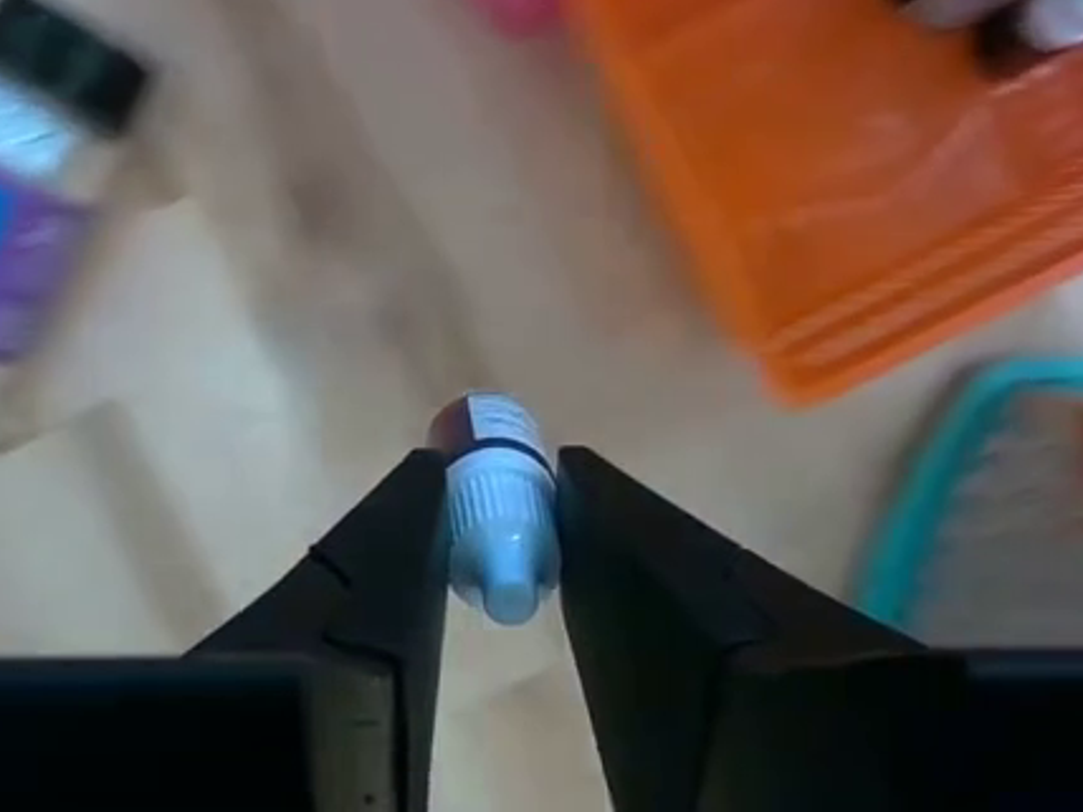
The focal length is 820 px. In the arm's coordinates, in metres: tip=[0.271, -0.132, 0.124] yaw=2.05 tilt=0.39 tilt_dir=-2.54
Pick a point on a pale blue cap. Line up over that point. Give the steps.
Pale blue cap: at (497, 509)
Where the gripper would land: (514, 493)
Offset right in the picture ≈ -0.003 m
Offset up in the picture ≈ -0.001 m
Picture right, in the arm's axes = (cos(yaw), sin(yaw)) = (cos(2.05), sin(2.05)) = (-0.461, 0.887)
Picture up, in the arm's axes = (-sin(yaw), cos(yaw)) = (-0.887, -0.461)
Move = offset right * picture right + offset up * picture up = -0.003 * (-0.461, 0.887) + (-0.001) * (-0.887, -0.461) = (0.002, -0.002) m
Goal = tip + move = (0.271, -0.132) + (0.002, -0.002) = (0.273, -0.134) m
Length of the move = sqrt(0.002^2 + (-0.002)^2) = 0.003 m
Lined up to begin with (within 0.02 m)? 0.003 < 0.02, so yes
